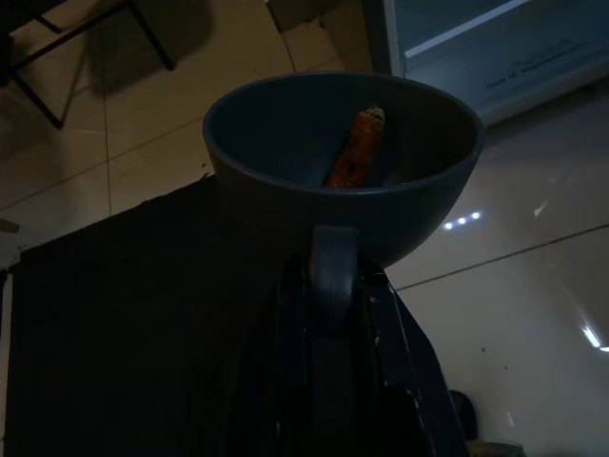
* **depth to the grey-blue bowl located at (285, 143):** 17.3 cm
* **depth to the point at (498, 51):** 52.7 cm
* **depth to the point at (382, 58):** 44.1 cm
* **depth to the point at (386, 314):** 7.6 cm
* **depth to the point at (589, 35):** 56.2 cm
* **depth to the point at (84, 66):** 110.7 cm
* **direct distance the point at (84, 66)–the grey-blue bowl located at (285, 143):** 121.7 cm
